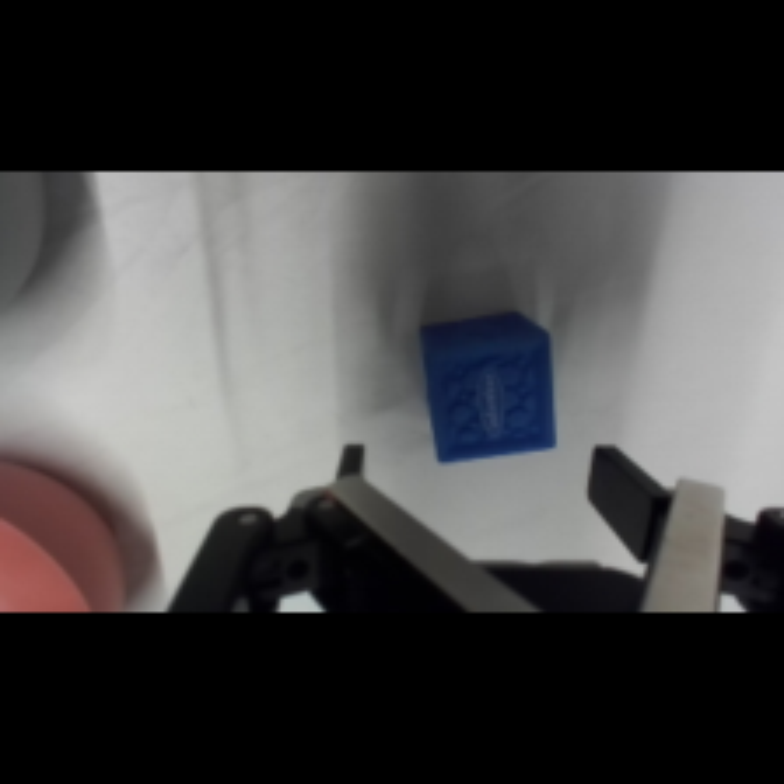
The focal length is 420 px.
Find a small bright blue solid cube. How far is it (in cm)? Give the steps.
Pixel: (488, 379)
Opposite edges: (427, 394), (552, 377)
Size in the image = sqrt((552 - 427)^2 + (394 - 377)^2) = 126 px
Actual size ≈ 5.2 cm
Distance from the camera = focal length * actual size / size in the image = 420 * 5.2 / 126 = 17.3 cm
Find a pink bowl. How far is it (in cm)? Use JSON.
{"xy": [40, 509], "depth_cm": 22.0}
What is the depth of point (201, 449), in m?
0.25
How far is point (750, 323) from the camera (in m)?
0.22
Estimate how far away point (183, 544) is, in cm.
27.6
